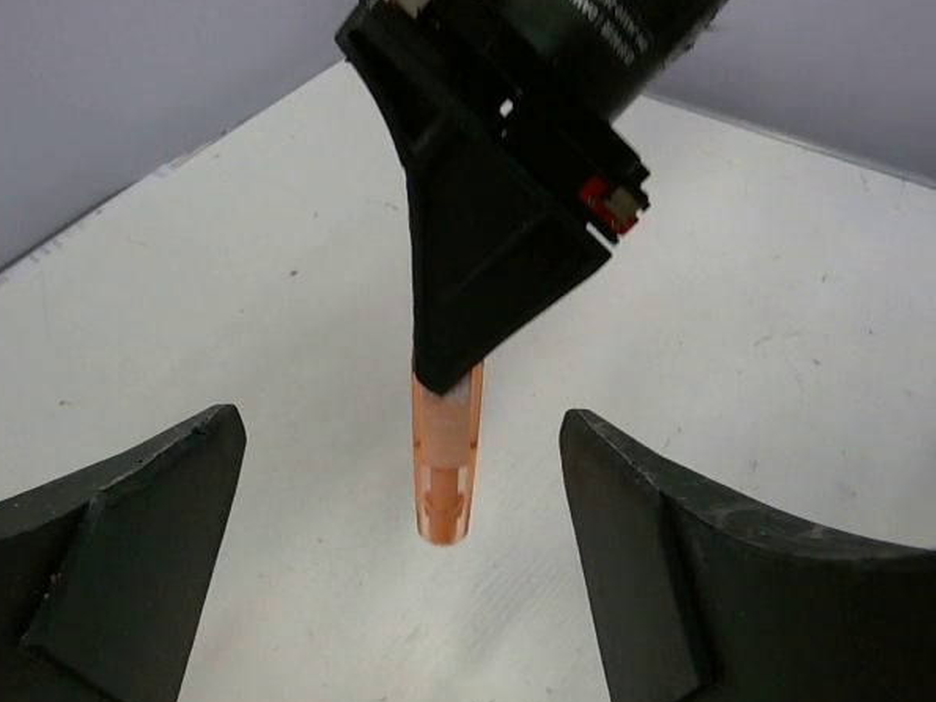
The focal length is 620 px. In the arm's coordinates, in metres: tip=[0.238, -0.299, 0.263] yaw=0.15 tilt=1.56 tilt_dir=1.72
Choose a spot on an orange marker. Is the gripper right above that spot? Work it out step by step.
Orange marker: at (444, 421)
Where the gripper would land: (448, 660)
Gap right in the picture ~ 0.007 m
Gap up in the picture ~ 0.042 m
Picture right, in the arm's axes = (cos(yaw), sin(yaw)) = (cos(0.15), sin(0.15)) = (0.989, 0.149)
Picture up, in the arm's axes = (-sin(yaw), cos(yaw)) = (-0.149, 0.989)
Move = gap right * picture right + gap up * picture up = 0.007 * (0.989, 0.149) + 0.042 * (-0.149, 0.989) = (0.001, 0.043) m
Target = tip + move = (0.238, -0.299) + (0.001, 0.043) = (0.239, -0.256) m
Length of the move = sqrt(0.001**2 + 0.043**2) = 0.043 m
Lined up (within 0.02 m)? 0.043 >= 0.02, so no
